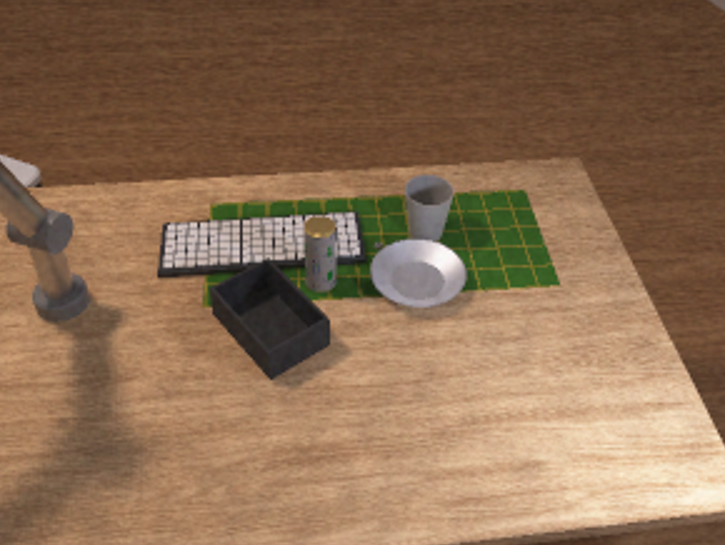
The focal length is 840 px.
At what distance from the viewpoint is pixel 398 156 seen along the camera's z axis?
2928mm

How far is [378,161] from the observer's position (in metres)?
2.906

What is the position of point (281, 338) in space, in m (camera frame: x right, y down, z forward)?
(-0.129, 0.103, 1.371)

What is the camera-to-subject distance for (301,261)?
1.480m

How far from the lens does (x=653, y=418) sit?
1.274 m

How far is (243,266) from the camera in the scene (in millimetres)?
1470

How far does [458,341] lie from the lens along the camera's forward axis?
1.376 metres

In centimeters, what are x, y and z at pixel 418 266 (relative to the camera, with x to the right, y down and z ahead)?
(10.0, -1.3, 148.9)

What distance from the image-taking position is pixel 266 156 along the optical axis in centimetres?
291.5

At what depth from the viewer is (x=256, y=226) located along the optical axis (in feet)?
5.046

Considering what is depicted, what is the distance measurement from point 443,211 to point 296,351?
14.68 inches

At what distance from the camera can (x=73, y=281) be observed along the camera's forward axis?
1.396 meters

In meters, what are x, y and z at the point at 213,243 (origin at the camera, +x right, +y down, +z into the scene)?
(-0.262, -0.054, 1.504)
